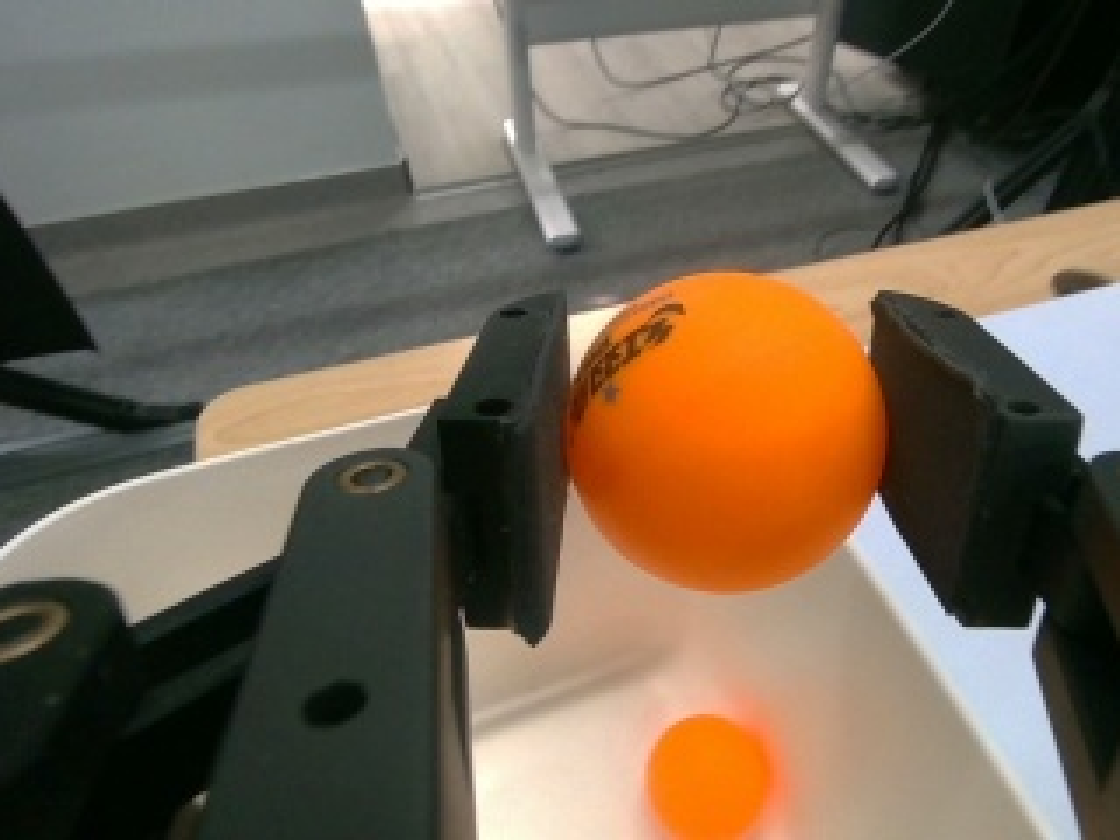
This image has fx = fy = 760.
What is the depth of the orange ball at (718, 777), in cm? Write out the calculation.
Physical size: about 4.2 cm
Edges: (645, 777), (771, 777)
Apparent size = 771 - 645 = 126 px
Depth = focal length * physical size / apparent size = 760 * 4.2 / 126 = 25.3 cm
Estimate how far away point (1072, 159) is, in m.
1.529
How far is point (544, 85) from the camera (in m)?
2.110
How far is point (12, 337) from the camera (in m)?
1.086
